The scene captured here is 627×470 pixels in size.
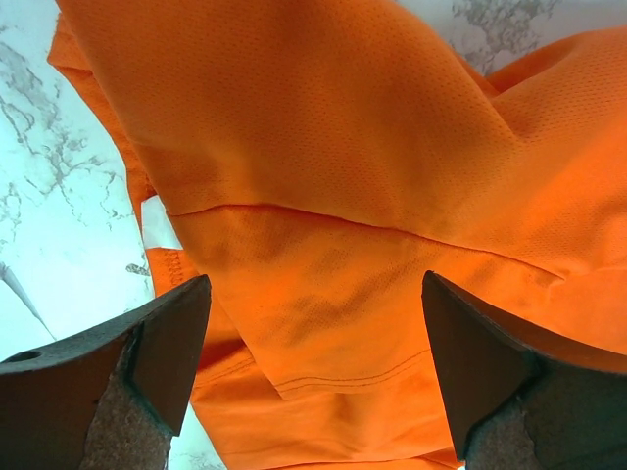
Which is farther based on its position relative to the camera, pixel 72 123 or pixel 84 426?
pixel 72 123

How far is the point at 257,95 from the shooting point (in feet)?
0.376

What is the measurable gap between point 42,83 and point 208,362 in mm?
141

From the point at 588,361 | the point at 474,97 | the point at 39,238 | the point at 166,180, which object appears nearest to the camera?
the point at 588,361

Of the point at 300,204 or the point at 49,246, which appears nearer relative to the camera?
the point at 300,204

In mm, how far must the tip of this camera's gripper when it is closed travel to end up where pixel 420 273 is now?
49

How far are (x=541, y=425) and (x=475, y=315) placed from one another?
1.30 inches

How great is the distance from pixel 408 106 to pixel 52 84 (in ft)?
0.382

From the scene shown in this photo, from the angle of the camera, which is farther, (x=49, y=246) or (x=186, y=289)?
(x=49, y=246)

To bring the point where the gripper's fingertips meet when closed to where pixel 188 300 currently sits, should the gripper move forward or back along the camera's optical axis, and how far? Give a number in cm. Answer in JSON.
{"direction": "back", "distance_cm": 2.5}

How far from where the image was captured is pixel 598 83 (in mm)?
115

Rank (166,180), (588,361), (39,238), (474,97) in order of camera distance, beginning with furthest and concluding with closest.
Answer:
1. (39,238)
2. (166,180)
3. (474,97)
4. (588,361)

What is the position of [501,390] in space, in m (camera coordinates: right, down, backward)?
(0.041, 0.034, -0.085)

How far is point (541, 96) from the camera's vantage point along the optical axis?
0.381ft

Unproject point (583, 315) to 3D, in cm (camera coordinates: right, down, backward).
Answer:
(15.5, 4.7, -22.3)

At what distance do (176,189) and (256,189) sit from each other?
28 mm

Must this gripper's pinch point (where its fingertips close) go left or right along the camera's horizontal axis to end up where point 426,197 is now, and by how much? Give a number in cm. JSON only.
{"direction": "right", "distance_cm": 4.0}

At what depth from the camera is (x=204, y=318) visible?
0.460 feet

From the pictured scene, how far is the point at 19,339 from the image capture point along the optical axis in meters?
0.191

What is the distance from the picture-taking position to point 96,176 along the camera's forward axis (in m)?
0.146

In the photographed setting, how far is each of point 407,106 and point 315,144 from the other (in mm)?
30

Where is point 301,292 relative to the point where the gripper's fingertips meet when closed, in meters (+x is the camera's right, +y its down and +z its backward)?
(-0.006, 0.006, -0.021)

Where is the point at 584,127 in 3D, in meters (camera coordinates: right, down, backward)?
(0.086, -0.035, -0.123)

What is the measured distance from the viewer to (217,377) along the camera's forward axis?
20.4 cm

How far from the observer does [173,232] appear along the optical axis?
15.8 centimetres

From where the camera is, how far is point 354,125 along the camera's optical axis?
12.3 centimetres
